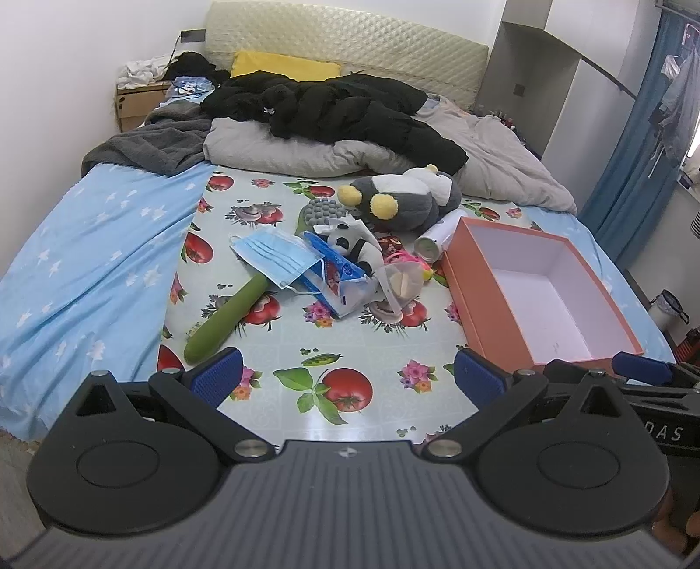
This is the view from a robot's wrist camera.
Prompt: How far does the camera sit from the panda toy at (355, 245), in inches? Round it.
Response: Looks like 23 in.

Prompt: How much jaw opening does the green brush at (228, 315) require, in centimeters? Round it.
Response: 4 cm

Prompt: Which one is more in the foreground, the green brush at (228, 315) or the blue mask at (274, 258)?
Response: The green brush is closer.

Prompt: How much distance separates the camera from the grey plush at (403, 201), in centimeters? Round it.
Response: Looks like 64 cm.

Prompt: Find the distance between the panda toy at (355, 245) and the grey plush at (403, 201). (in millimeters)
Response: My estimate is 149 mm.

